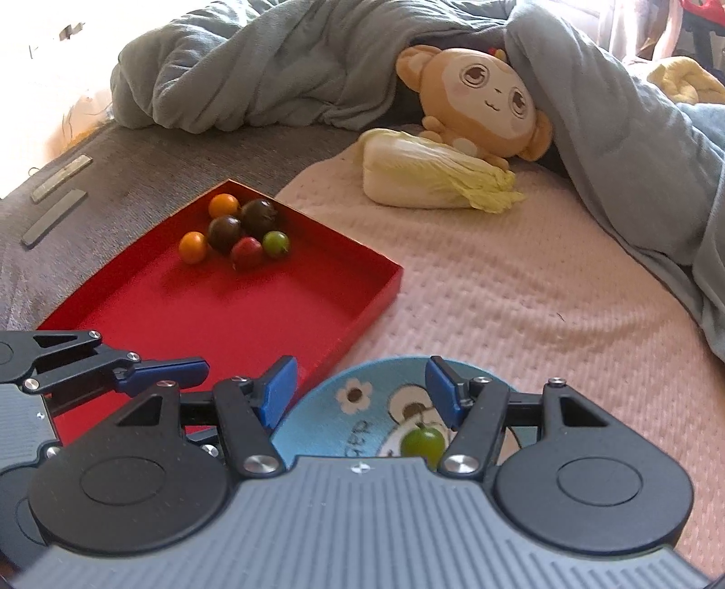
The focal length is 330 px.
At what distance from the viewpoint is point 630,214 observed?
13.30 inches

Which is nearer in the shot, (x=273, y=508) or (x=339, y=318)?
(x=273, y=508)

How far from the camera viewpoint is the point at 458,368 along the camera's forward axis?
22.9 cm

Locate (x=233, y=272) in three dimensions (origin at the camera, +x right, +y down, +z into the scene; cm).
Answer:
(-12.4, -1.0, 31.3)

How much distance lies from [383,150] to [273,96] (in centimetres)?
27.1

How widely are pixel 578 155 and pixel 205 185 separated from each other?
0.510 metres

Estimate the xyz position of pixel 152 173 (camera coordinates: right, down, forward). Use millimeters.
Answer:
(-342, -179, 457)

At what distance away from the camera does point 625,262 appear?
33.5cm

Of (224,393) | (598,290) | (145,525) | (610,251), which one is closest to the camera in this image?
(145,525)

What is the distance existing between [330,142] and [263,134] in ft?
0.400

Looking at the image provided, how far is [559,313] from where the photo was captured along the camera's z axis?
11.22 inches

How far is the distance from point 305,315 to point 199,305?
0.102 m

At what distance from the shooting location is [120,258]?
284mm

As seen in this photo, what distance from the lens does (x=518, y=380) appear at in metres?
0.248

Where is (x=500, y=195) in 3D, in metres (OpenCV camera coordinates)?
(0.156, -0.099, 0.349)

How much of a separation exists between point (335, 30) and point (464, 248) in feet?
1.466

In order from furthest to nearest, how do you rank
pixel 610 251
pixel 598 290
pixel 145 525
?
pixel 610 251
pixel 598 290
pixel 145 525

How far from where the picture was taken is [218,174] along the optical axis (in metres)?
0.437

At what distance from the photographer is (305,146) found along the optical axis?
483mm

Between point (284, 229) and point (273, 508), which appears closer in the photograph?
point (273, 508)

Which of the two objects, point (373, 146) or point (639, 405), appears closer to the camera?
point (639, 405)

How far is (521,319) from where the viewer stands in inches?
10.96

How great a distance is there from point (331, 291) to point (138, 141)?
1.941ft
